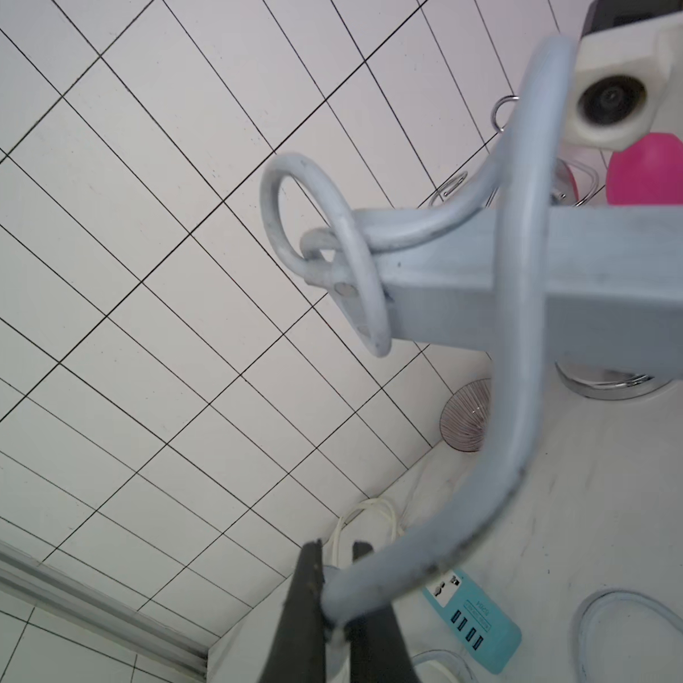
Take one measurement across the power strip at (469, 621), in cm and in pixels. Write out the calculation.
Real size ≈ 4.9 cm
Endpoints: (455, 636), (492, 600)
Size in the image = √((492 − 455)² + (636 − 600)²) = 52 px
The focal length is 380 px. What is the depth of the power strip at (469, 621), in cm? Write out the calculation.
Depth = focal length × real size / size in the image = 380 × 4.9 / 52 = 35.8 cm
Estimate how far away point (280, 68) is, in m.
0.399
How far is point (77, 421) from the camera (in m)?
0.479
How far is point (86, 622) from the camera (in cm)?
54.4
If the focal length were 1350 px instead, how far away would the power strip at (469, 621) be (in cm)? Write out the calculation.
Depth = focal length × real size / size in the image = 1350 × 4.9 / 52 = 127.2 cm
